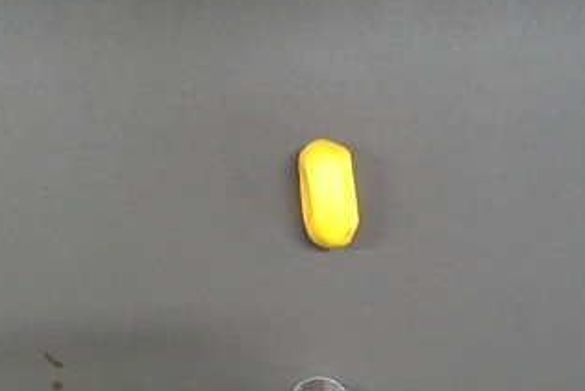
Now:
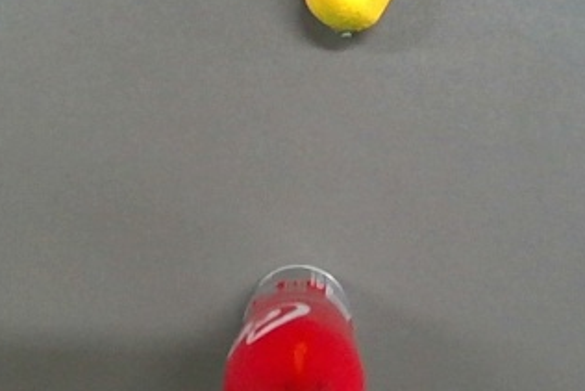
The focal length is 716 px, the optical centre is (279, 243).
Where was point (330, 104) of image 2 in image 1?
[325, 282]
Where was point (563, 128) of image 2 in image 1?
[466, 283]
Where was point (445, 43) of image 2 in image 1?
[390, 240]
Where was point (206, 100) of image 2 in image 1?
[251, 286]
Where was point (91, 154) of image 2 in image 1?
[185, 323]
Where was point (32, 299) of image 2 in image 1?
out of view
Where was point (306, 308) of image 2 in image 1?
out of view
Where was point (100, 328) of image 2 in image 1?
out of view
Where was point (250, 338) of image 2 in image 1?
out of view
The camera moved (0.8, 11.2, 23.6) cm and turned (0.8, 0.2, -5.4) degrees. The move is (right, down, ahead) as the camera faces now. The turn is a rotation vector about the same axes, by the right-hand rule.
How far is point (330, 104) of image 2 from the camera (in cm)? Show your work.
Same point in image 1: (325, 282)
Lens distortion: small
Corrected for the turn = (325, 282) rotated by (-0.8, -0.2, 5.4) degrees = (318, 296)
Parallax in y = 296 − 104 = 192 px
Pixels from centre = 296 − 243 = 53 px
Depth = (focal length × move down − pixels from centre × move ahead) ÷ parallax = (716 × 11.2 − 53 × 23.6) ÷ 192 = (8019.2 − 1250.8) ÷ 192 = 6768.4 ÷ 192 = 35.3 cm
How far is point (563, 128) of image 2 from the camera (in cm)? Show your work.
Same point in image 1: (466, 283)
Lens distortion: small
Corrected for the turn = (466, 283) rotated by (-0.8, -0.2, 5.4) degrees = (458, 310)
Parallax in y = 310 − 128 = 182 px
Pixels from centre = 310 − 243 = 67 px
Depth = (focal length × move down − pixels from centre × move ahead) ÷ parallax = (716 × 11.2 − 67 × 23.6) ÷ 182 = (8019.2 − 1581.2) ÷ 182 = 6438 ÷ 182 = 35.4 cm
